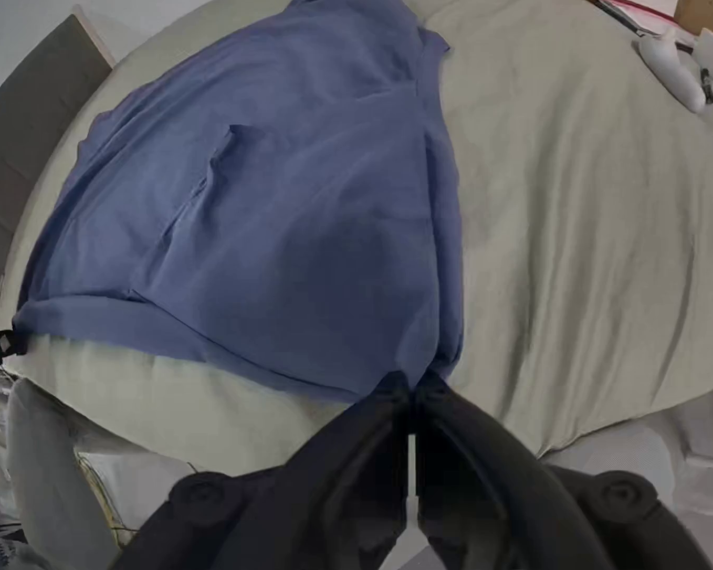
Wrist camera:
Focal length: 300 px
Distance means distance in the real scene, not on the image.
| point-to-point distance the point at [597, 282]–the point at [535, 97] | 16.0 centimetres |
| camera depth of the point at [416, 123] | 18.9 centimetres |
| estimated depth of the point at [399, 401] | 8.7 centimetres |
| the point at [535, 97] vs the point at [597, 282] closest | the point at [597, 282] |
